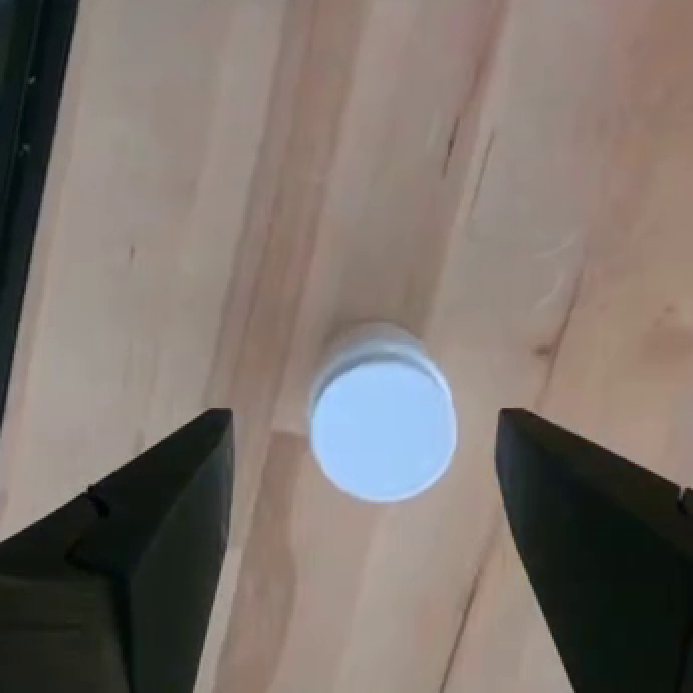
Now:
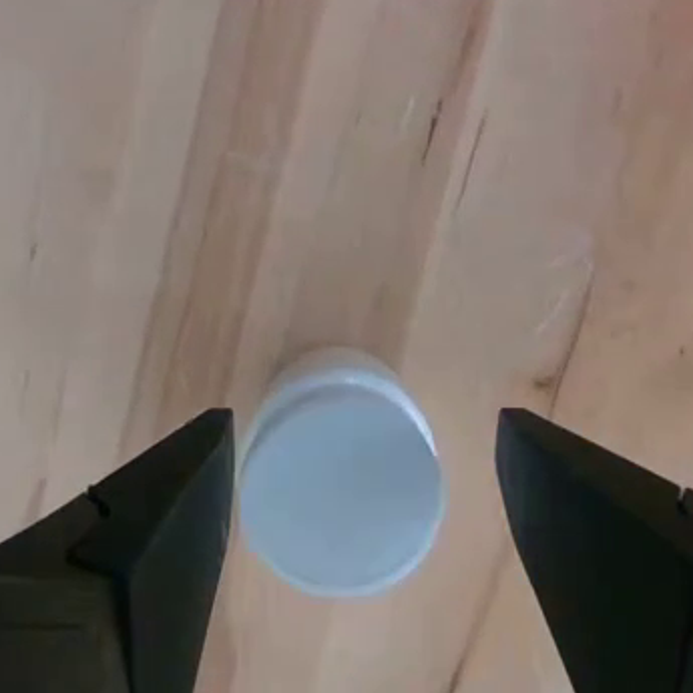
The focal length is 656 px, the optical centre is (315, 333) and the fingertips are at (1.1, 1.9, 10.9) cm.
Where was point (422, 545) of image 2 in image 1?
[442, 466]
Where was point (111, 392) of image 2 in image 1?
[196, 359]
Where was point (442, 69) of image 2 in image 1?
[458, 94]
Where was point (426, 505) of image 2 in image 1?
[443, 440]
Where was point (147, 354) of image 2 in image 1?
[224, 328]
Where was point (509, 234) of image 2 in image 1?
[514, 229]
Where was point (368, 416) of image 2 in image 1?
[400, 377]
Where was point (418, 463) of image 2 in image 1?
[437, 410]
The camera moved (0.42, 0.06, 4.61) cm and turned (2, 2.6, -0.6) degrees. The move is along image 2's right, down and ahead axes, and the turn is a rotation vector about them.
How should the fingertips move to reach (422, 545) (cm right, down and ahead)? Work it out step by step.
In image 1: (442, 466)
Lens distortion: small
With the camera's turn undone = (442, 466) rotated by (-2, -2.6, 0.6) degrees = (411, 490)
Shift in y = 490 − 545 = -55 px
Pixels from centre = 490 − 333 = 157 px
Depth = (focal length × move down − pixels from centre × move ahead) / shift = (656 × 0.06 − 157 × 4.61) / (-55) = (39.36 − 723.77) / (-55) = -684.41 / (-55) = 12.4 cm
Right of the camera = (x − centre x) × depth / focal length = (422 − 315) × 12.4 / 656 = 2.0 cm
Down from the camera = (y − centre y) × depth / focal length = (545 − 333) × 12.4 / 656 = 4.0 cm
Offset = (right, down, depth) − fingertips = (2.0, 4.0, 12.4) − (1.1, 1.9, 10.9) = (0.9, 2.1, 1.5) cm
Between the fingers? no
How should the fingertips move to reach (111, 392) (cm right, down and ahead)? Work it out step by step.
In image 1: (196, 359)
Lens distortion: small
With the camera's turn undone = (196, 359) rotated by (-2, -2.6, 0.6) degrees = (164, 381)
Shift in x = 164 − 111 = 53 px
Pixels from centre = 164 − 315 = -151 px
Depth = (focal length × move right − pixels from centre × move ahead) / shift = (656 × 0.42 − (-151) × 4.61) / 53 = (275.52 − (-696.11)) / 53 = 971.63 / 53 = 18.3 cm
Right of the camera = (x − centre x) × depth / focal length = (111 − 315) × 18.3 / 656 = -5.7 cm
Down from the camera = (y − centre y) × depth / focal length = (392 − 333) × 18.3 / 656 = 1.6 cm
Offset = (right, down, depth) − fingertips = (-5.7, 1.6, 18.3) − (1.1, 1.9, 10.9) = (-6.8, -0.3, 7.4) cm
Between the fingers? no
